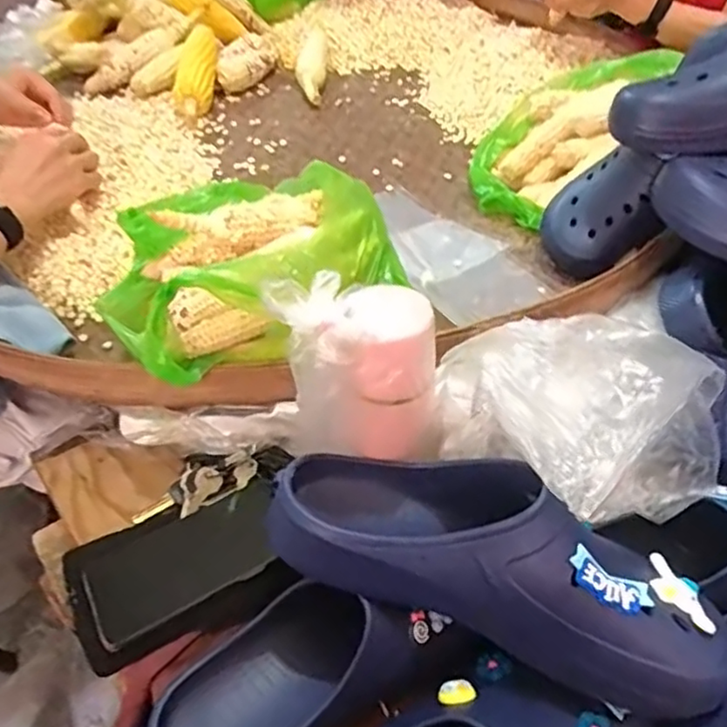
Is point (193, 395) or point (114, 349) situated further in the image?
point (114, 349)

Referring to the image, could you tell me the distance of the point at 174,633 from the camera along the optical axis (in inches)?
19.83

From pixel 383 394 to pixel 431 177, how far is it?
0.628m

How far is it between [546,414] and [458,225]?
0.556 m

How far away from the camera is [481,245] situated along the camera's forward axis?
0.827 m

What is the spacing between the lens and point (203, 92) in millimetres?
1060

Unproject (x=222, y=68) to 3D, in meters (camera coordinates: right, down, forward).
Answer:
(-0.242, -0.507, 1.124)

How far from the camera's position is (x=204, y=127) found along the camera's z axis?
40.91 inches

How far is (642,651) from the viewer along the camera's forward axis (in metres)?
0.376

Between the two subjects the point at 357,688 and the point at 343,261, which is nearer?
the point at 357,688

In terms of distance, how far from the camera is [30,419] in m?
0.885

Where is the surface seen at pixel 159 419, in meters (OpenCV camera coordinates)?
(-0.184, 0.051, 0.581)

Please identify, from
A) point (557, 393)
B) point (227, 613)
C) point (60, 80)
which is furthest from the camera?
point (60, 80)

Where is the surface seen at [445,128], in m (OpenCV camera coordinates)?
(0.132, -0.378, 1.053)

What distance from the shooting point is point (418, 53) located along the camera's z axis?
1228 millimetres

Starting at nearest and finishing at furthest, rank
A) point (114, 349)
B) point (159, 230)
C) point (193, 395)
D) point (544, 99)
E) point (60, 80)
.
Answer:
point (193, 395) < point (159, 230) < point (114, 349) < point (544, 99) < point (60, 80)

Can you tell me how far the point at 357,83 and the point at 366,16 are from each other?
204mm

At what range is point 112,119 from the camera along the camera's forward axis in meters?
1.026

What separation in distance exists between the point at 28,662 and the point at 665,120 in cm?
133.4

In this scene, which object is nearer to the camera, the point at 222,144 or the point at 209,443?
the point at 209,443

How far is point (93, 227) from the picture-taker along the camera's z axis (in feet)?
2.711

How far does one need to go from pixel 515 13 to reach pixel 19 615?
1595mm

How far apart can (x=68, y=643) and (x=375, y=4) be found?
1370 mm
